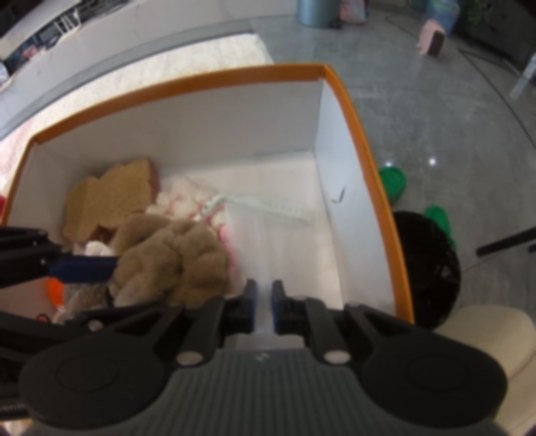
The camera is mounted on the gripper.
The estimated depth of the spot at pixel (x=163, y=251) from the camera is 15.6 centimetres.
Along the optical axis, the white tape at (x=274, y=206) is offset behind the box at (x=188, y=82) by 6.8 centimetres.
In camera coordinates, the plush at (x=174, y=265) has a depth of 15.5 centimetres.
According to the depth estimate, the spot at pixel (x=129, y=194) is 21.9 centimetres from the camera.
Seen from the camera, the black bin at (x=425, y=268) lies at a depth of 42.1 centimetres.
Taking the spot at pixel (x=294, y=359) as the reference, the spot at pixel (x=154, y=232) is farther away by 11.7 centimetres.
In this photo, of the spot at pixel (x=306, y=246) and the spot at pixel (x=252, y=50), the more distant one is the spot at pixel (x=252, y=50).
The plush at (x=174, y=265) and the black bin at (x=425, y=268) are 46.6 centimetres apart.
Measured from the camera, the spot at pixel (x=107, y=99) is 15.8 centimetres away.
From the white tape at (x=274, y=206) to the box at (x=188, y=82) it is 13.1 centimetres.
